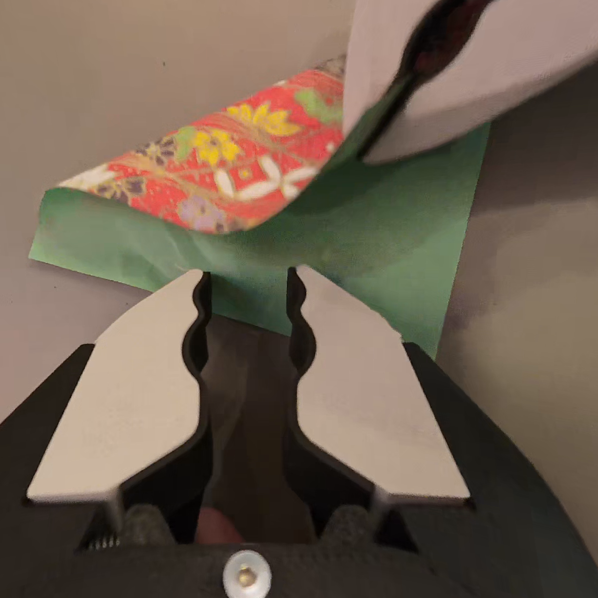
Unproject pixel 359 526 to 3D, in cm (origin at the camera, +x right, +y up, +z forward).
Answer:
(0.8, -3.3, 5.8)

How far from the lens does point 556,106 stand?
0.17m

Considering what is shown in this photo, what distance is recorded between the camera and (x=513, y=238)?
0.16 metres

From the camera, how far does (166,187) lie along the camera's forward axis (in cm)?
12.1

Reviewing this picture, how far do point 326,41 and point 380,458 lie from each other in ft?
0.54

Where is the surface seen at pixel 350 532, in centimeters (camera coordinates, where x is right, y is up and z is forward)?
(0.7, -3.4, 5.7)

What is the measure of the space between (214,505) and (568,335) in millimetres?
138

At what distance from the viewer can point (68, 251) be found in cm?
14.0

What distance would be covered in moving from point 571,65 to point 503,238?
0.226 ft

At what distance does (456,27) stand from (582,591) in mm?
132

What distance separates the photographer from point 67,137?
0.485ft

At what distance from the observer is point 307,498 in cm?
7.5

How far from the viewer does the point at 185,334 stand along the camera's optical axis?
9.2 cm

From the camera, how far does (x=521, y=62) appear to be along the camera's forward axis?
98 mm

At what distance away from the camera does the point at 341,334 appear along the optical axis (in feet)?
0.32

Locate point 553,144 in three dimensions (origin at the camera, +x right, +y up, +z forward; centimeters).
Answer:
(9.5, 5.9, 16.6)
